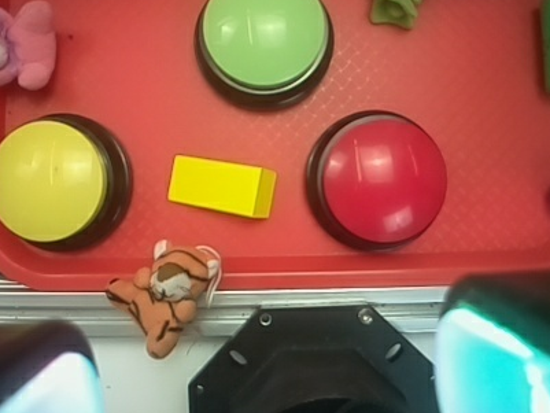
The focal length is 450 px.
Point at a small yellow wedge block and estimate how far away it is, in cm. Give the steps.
Position in the image: (221, 185)
Edges: (170, 178), (273, 195)
Apparent size = sqrt((273 - 170)^2 + (195 - 178)^2) = 104 px
Actual size: about 6.5 cm
Depth = focal length * actual size / apparent size = 450 * 6.5 / 104 = 28.1 cm
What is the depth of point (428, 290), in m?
0.278
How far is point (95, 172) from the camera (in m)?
0.254
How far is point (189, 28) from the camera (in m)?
0.290
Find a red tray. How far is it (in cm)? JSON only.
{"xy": [475, 125], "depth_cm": 28.9}
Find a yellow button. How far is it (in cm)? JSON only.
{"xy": [51, 180], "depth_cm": 25.0}
